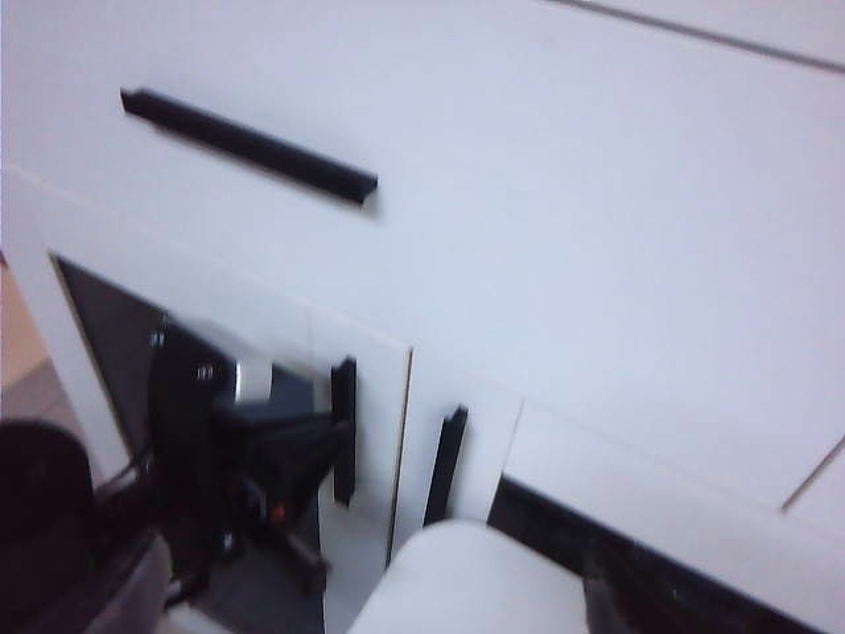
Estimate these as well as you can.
How far away does the drawer handle @ (309, 168) sit from the point where this was shot? 281 mm
How much lateral travel brings the tool tip in line with the drawer handle @ (309, 168)? 52 mm left
